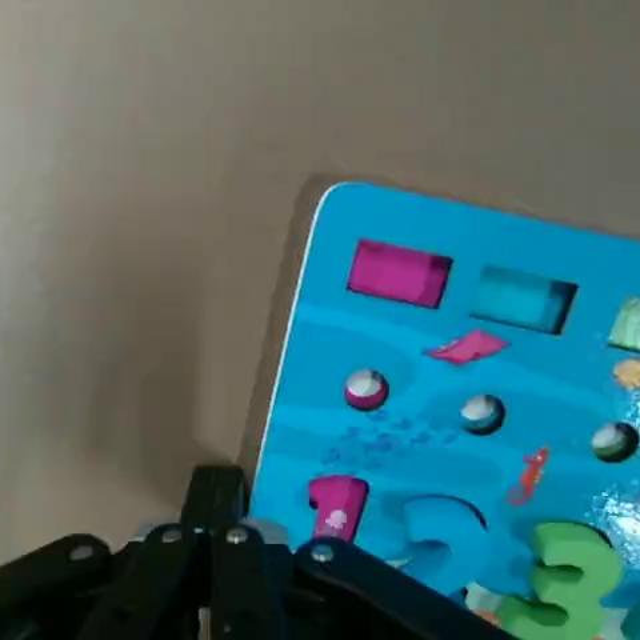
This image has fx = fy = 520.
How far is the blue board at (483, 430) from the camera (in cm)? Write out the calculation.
Physical size ≈ 10.5 cm
Edges: (453, 582), (527, 219)
Size in pixels = √((527 - 453)² + (582 - 219)²) = 370 px
Distance = focal length × physical size / size in pixels = 520 × 10.5 / 370 = 14.8 cm
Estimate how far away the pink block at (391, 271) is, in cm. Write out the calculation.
Physical size ≈ 2.5 cm
Edges: (353, 264), (445, 283)
Size in pixels = √((445 - 353)² + (283 - 264)²) = 94 px
Distance = focal length × physical size / size in pixels = 520 × 2.5 / 94 = 13.8 cm
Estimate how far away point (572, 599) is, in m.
0.149
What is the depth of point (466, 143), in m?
0.132
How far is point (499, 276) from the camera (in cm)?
13.8
